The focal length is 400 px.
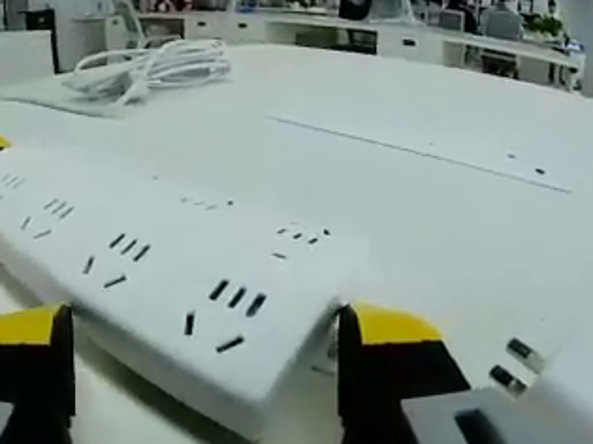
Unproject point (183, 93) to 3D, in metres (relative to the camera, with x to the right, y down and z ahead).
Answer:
(-0.136, -0.156, 0.451)

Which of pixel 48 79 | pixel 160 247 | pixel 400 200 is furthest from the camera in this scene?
pixel 48 79

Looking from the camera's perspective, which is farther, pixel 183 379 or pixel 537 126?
pixel 537 126

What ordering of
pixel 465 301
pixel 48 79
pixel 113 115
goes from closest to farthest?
pixel 465 301
pixel 113 115
pixel 48 79

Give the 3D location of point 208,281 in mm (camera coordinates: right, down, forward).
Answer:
(-27, 19, 120)

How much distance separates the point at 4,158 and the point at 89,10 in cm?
463.5

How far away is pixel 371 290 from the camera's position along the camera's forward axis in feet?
0.56

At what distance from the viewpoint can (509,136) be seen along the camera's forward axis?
37.0 cm

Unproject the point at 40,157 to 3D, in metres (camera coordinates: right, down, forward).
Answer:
(-0.133, -0.030, 0.175)

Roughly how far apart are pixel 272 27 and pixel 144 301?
2.75 m

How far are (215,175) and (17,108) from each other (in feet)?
1.04

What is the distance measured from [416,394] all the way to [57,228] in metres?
0.14

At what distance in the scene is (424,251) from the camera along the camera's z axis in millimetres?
196

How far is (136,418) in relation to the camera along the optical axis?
0.10 meters

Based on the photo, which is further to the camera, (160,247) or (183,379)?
(160,247)

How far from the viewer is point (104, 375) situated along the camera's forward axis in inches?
4.59

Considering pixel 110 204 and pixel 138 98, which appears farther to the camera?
pixel 138 98

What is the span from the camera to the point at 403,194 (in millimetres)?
250

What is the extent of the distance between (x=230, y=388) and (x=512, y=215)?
8.20 inches

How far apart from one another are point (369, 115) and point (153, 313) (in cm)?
34.6

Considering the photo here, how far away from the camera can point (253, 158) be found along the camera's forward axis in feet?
0.94

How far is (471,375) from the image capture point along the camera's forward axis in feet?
0.42

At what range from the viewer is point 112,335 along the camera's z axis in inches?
4.36
